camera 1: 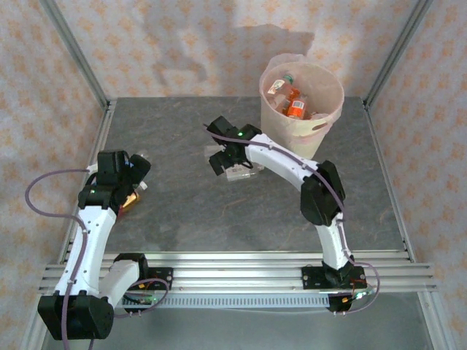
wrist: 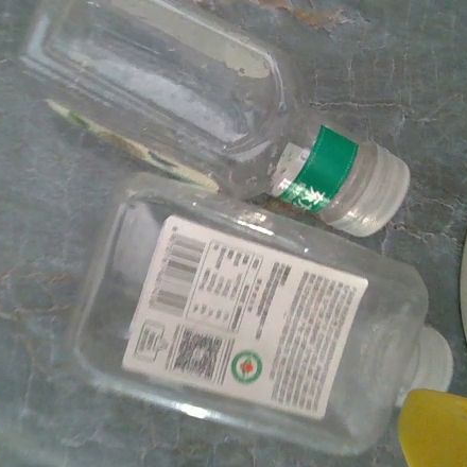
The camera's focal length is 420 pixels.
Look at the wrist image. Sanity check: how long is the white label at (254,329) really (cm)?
8.4 centimeters.
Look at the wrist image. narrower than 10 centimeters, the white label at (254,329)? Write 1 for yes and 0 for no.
1
